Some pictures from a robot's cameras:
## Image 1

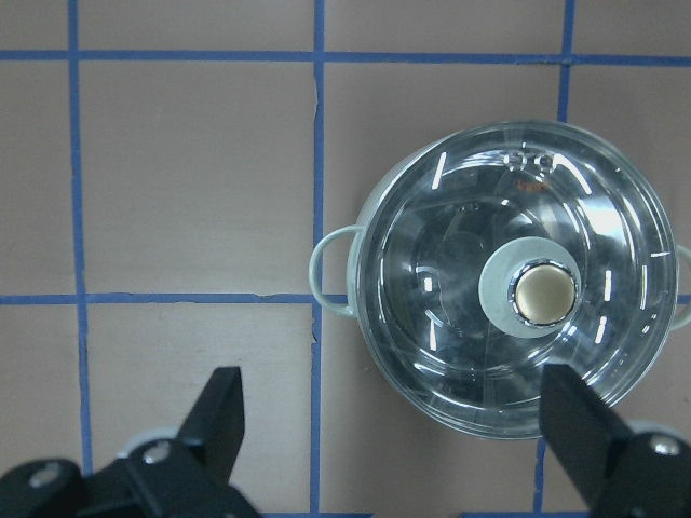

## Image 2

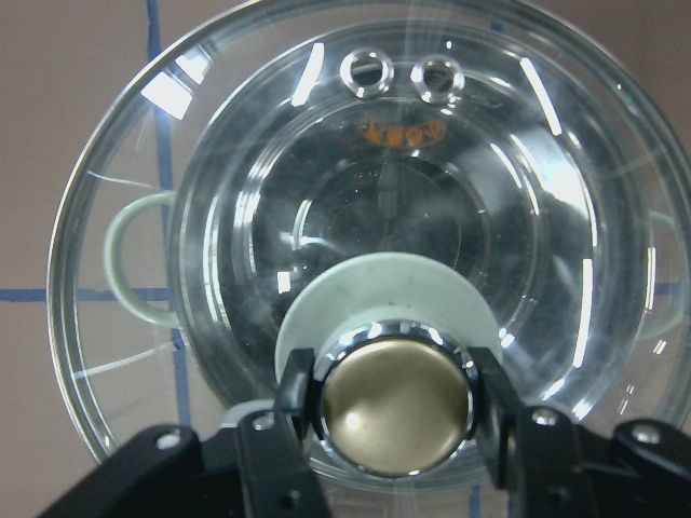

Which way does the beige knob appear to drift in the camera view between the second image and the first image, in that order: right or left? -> right
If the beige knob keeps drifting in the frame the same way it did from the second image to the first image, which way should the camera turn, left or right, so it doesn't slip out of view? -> right
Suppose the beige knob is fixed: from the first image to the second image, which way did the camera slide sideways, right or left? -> right
